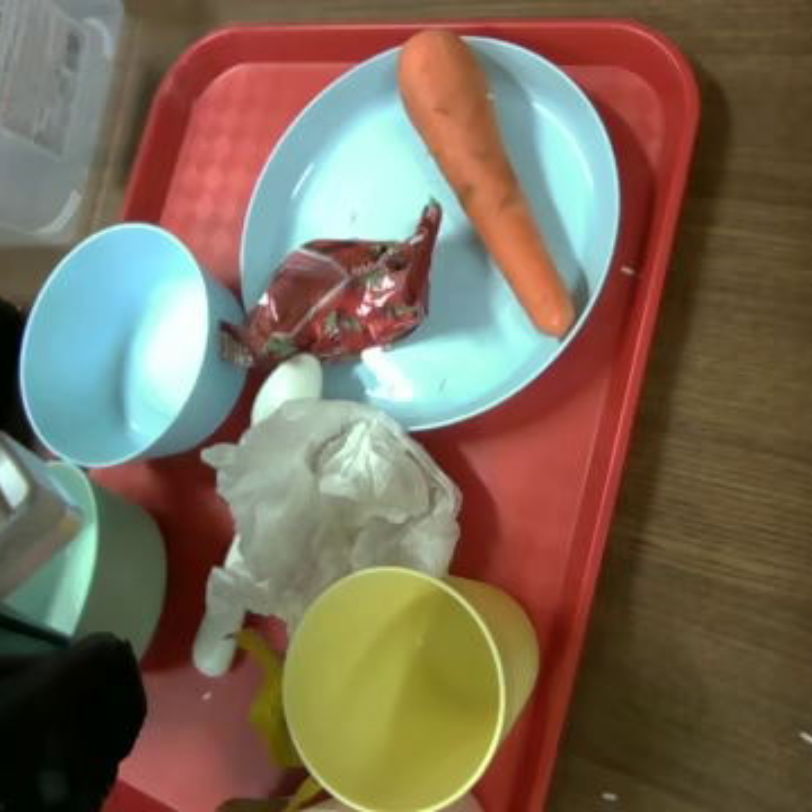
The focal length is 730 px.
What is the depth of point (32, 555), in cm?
23.9
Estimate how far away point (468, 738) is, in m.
0.279
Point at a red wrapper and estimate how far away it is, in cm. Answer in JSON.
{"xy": [337, 305], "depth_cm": 32.0}
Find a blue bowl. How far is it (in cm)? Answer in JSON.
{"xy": [134, 339], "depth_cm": 39.0}
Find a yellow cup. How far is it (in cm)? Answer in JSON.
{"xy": [395, 691], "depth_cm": 28.1}
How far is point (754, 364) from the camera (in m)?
0.288
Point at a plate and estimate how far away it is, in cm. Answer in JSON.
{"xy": [337, 192], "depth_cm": 36.5}
